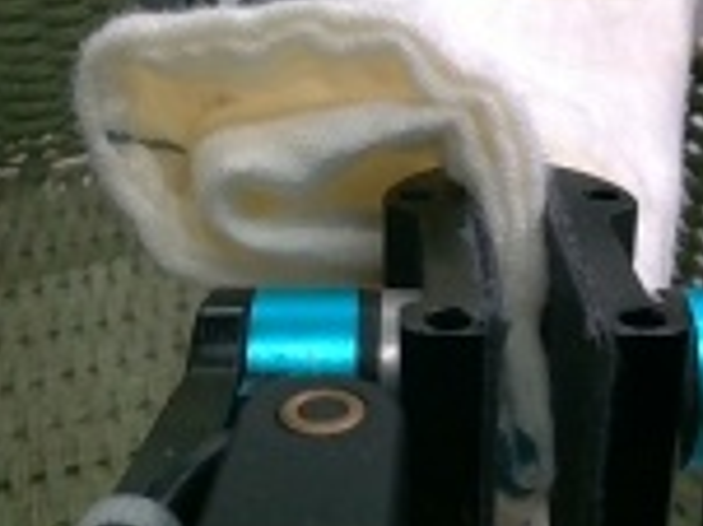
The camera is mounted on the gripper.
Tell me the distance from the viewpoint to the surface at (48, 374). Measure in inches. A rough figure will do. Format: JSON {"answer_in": 15}
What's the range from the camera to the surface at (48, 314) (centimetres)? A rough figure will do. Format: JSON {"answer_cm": 40}
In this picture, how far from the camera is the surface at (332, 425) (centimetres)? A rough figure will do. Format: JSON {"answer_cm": 7}
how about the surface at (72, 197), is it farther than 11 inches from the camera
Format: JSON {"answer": true}
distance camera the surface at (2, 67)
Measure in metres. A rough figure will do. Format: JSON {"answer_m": 0.45}
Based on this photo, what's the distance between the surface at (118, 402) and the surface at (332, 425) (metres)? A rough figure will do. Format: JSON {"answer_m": 0.30}
